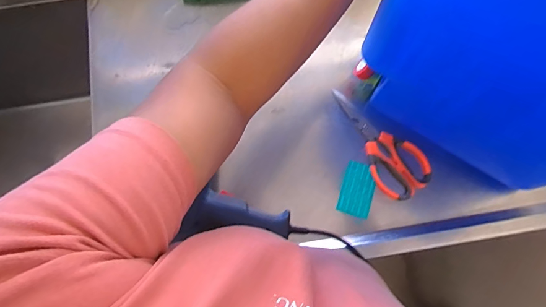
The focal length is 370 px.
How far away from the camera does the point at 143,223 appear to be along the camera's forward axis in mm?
225

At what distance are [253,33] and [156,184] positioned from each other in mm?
160

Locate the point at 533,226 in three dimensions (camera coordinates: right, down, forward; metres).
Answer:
(0.366, 0.102, 0.513)

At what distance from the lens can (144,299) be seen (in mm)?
196

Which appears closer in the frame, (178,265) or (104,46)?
(178,265)

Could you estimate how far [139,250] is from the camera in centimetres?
22.4

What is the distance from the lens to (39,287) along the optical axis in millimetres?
174

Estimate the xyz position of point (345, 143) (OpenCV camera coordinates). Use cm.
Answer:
(17.2, -2.4, 86.2)

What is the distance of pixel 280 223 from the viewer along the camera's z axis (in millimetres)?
514

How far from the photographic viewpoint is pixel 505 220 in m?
0.523

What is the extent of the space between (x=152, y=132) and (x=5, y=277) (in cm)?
11.9

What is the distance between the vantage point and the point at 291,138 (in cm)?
83.4

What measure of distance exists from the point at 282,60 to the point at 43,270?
25.1 centimetres

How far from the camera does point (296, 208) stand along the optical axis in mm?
887

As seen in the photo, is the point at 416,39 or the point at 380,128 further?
the point at 380,128

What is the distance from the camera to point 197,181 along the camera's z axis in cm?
27.3

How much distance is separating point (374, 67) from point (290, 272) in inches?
12.18

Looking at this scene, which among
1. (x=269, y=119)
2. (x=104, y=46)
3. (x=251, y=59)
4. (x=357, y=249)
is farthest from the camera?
(x=269, y=119)

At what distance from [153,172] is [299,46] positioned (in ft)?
0.628

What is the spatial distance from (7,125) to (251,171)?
0.751m

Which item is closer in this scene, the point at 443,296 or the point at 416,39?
the point at 416,39

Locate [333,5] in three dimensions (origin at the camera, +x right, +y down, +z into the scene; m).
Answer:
(0.059, -0.144, 0.355)

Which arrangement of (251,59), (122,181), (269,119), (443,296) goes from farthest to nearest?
(443,296) → (269,119) → (251,59) → (122,181)
